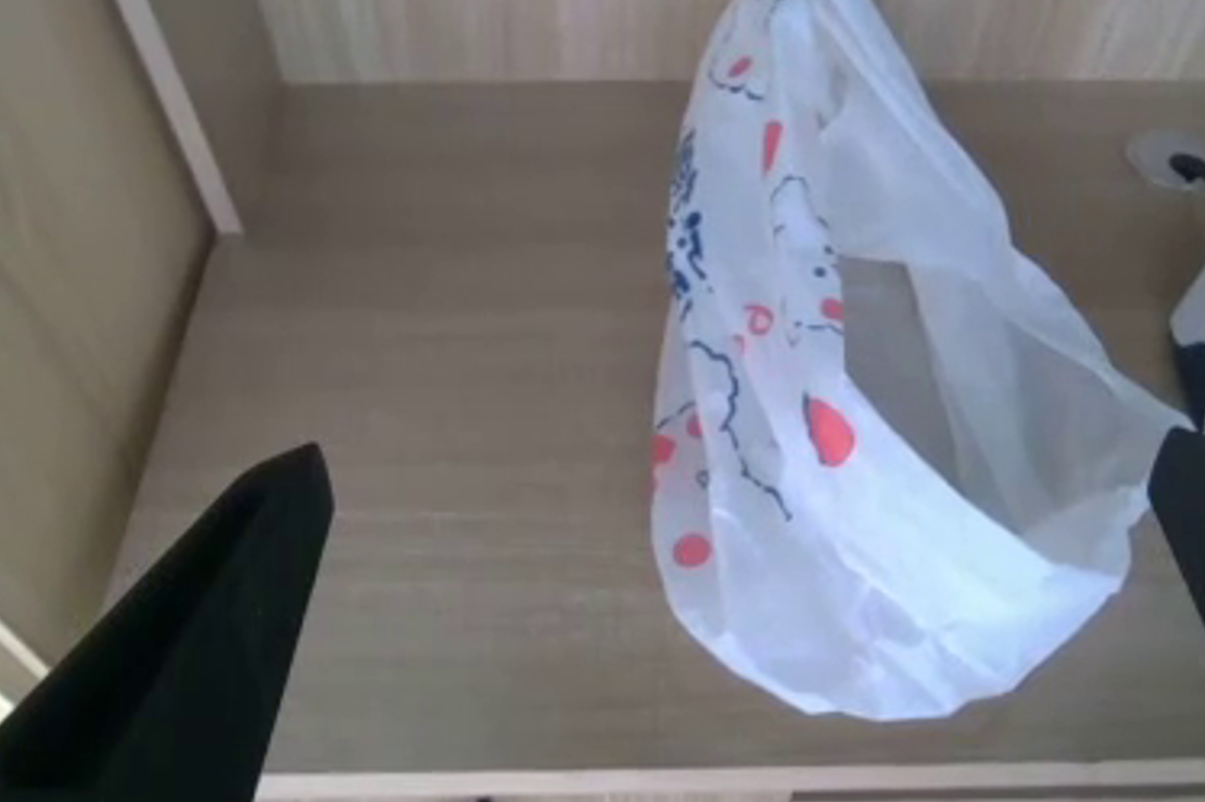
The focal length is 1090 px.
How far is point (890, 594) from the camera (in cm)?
41.9
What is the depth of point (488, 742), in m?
0.463
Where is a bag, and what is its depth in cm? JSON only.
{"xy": [819, 545], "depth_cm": 44.0}
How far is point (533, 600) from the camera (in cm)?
50.3
